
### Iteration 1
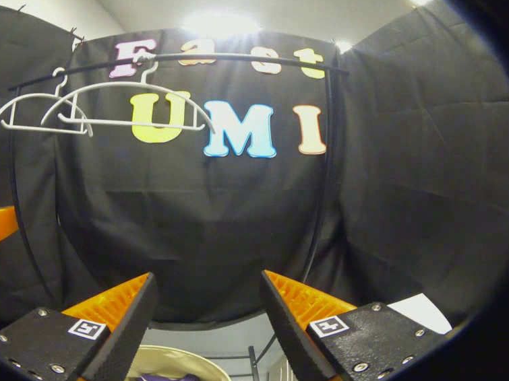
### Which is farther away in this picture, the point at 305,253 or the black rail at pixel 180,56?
point at 305,253

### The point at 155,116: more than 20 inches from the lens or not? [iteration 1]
Yes.

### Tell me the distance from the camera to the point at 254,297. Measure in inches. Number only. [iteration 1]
43.7


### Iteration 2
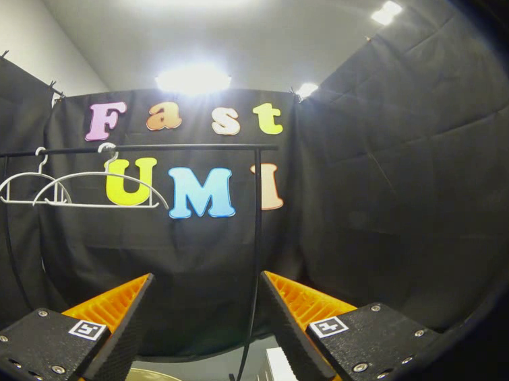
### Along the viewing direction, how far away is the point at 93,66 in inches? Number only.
71.2

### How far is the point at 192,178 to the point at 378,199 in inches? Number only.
34.2

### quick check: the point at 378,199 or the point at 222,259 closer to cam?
point at 378,199

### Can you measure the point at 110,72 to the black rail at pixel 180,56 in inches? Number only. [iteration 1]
36.7

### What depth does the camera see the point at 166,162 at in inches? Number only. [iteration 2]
42.3

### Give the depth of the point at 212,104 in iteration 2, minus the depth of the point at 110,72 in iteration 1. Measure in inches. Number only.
16.6

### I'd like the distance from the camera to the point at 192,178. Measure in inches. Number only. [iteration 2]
41.9

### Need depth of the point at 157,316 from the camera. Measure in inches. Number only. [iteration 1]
36.8

